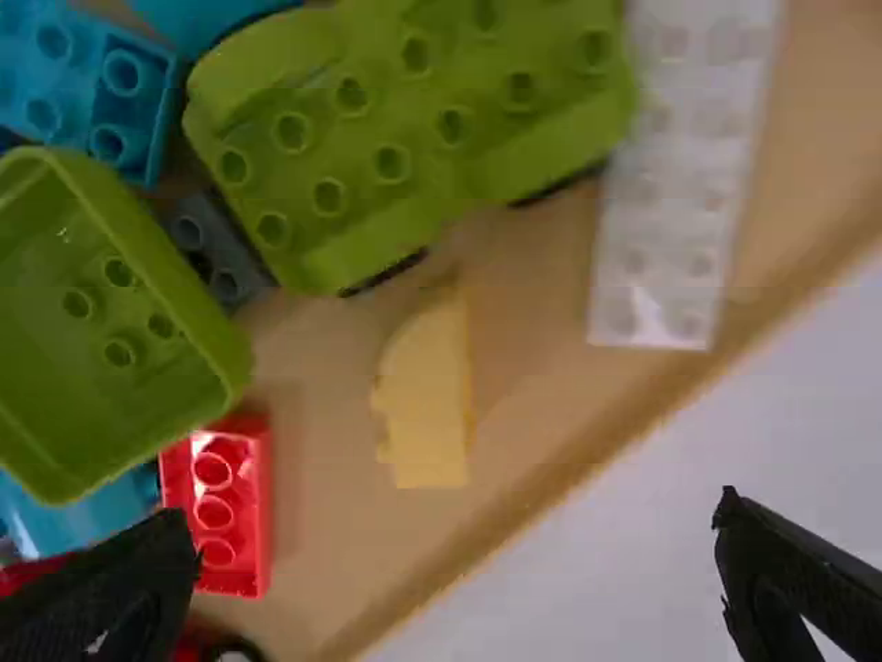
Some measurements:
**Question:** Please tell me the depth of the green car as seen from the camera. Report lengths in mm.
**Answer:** 122 mm

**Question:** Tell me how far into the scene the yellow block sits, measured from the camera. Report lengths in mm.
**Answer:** 136 mm

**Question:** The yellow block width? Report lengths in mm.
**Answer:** 26 mm

